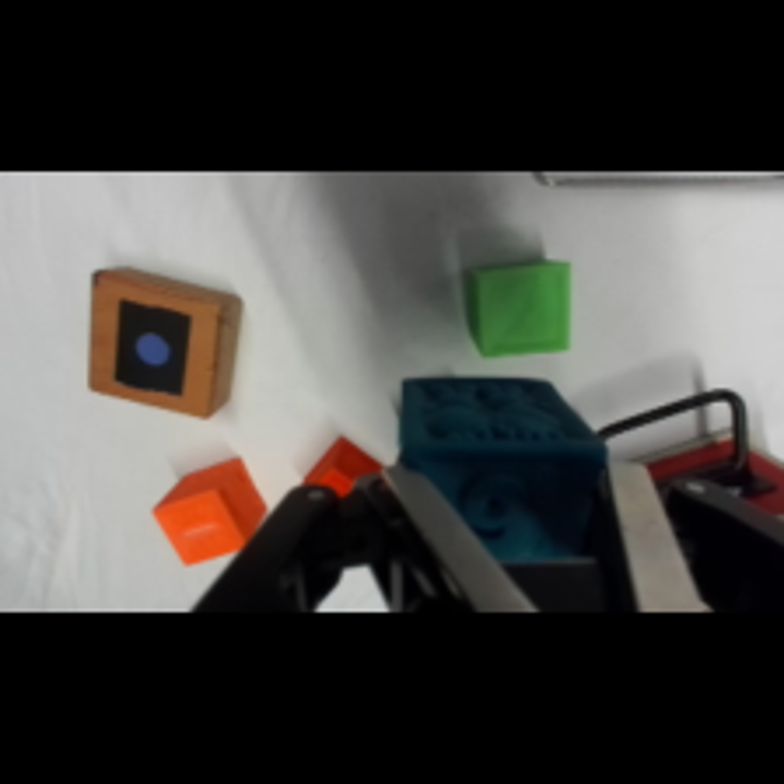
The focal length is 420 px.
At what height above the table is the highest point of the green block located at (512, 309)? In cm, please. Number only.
4.9
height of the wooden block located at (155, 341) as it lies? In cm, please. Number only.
3.8
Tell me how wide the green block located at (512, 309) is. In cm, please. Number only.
6.0
